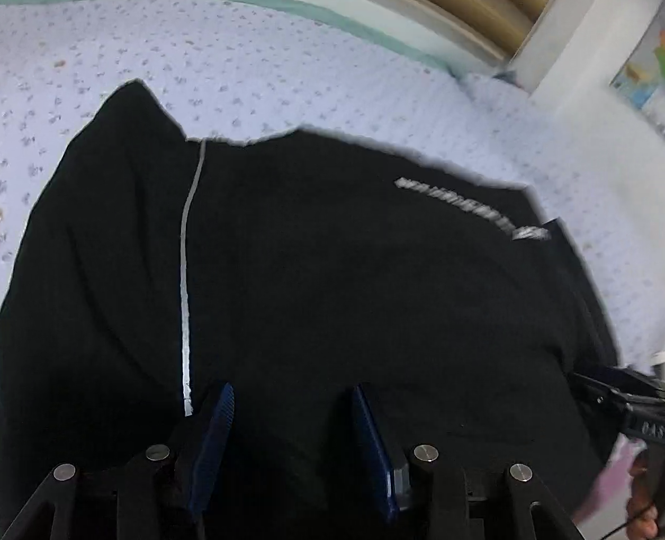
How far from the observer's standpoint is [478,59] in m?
0.958

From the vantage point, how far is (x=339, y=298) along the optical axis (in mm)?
133

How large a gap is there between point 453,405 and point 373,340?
0.045m

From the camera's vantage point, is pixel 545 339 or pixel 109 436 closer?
pixel 109 436

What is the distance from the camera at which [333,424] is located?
0.107 meters

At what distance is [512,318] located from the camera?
146mm

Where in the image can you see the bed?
(38, 75)

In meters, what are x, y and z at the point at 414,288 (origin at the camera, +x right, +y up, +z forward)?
(0.036, -0.008, 0.143)

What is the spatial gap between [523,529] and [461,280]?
0.398ft

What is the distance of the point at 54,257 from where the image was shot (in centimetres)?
10.3

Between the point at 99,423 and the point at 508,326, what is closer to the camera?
the point at 99,423

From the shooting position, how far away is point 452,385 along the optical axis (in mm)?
127

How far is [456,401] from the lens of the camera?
0.406 feet

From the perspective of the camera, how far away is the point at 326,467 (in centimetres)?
9.7

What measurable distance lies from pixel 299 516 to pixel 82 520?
0.228 feet

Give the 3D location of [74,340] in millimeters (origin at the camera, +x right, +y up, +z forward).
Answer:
(-96, -25, 92)

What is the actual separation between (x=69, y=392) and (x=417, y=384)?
0.135 metres

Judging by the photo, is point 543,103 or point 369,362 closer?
point 369,362
